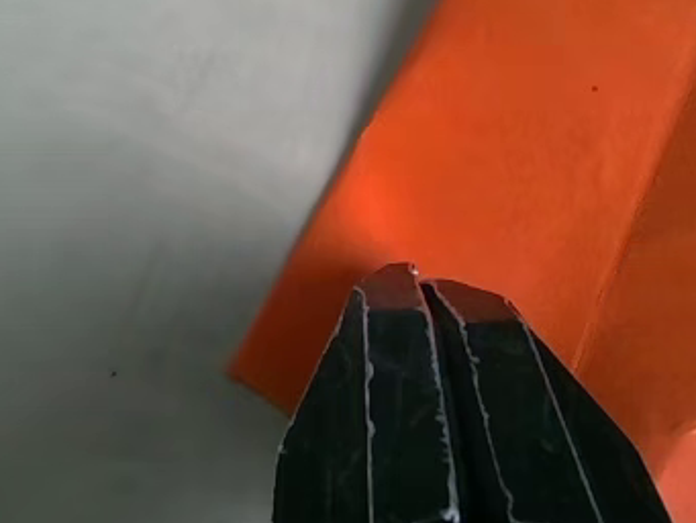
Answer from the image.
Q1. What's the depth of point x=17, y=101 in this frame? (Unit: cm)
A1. Roughly 9.7 centimetres

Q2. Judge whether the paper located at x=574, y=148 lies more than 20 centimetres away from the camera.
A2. No

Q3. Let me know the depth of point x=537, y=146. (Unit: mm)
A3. Roughly 126 millimetres

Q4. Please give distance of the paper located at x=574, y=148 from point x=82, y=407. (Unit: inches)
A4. Roughly 3.3 inches

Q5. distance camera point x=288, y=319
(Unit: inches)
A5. Roughly 4.0 inches

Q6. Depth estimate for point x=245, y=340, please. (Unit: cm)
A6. Roughly 9.8 centimetres

